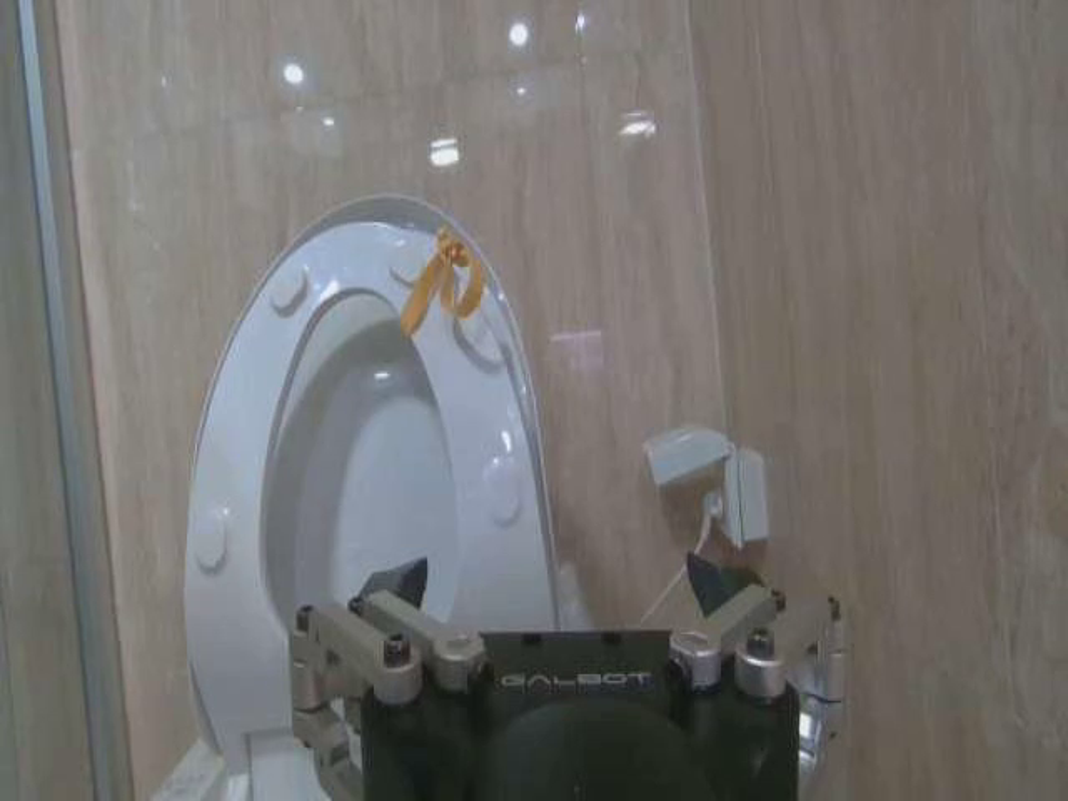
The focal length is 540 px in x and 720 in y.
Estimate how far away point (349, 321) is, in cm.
60.6
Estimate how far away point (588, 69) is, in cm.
90.8
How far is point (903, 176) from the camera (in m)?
0.435
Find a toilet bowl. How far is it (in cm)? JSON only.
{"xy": [364, 446], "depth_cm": 63.8}
